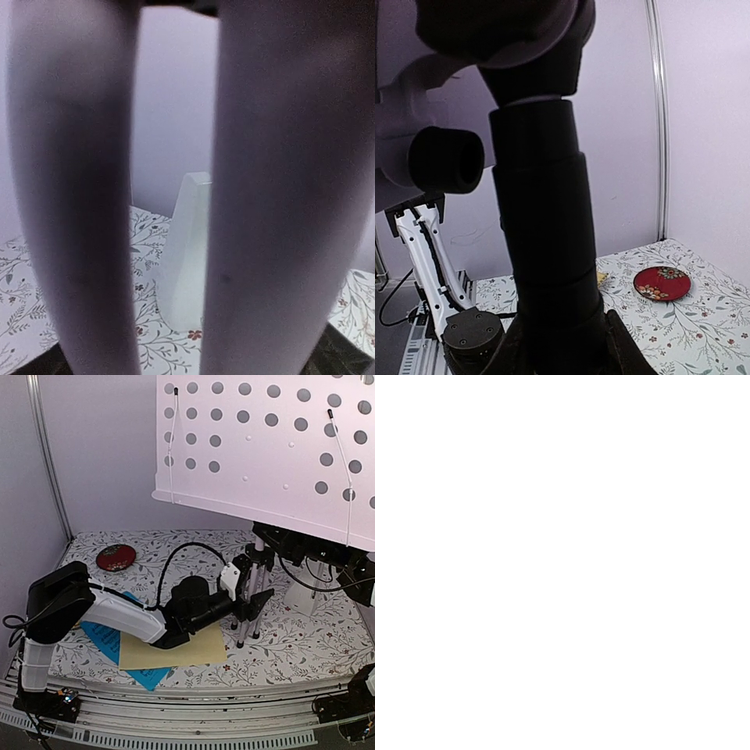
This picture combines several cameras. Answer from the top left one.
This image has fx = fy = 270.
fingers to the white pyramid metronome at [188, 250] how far 204 millimeters
